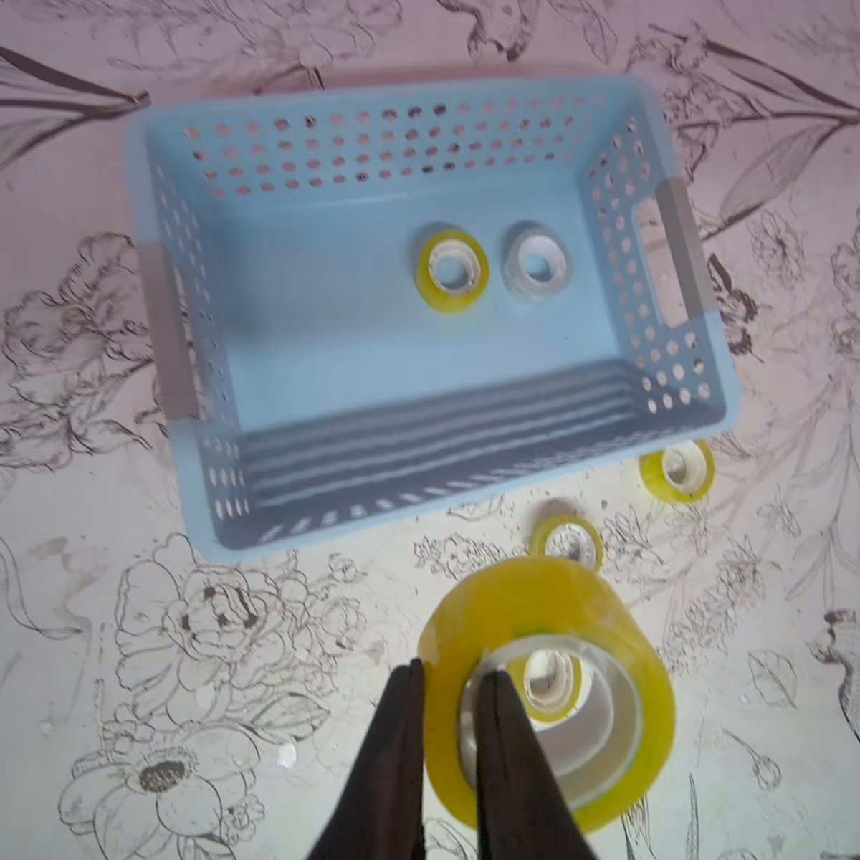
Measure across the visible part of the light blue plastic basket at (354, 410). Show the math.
Physical size ≈ 29.5 cm
Edges: (154, 345), (690, 208)
Size in pixels = √((690 − 154)² + (345 − 208)²) = 553 px
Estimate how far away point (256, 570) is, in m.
0.290
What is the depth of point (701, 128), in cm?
39.8
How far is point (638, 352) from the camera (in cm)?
33.2
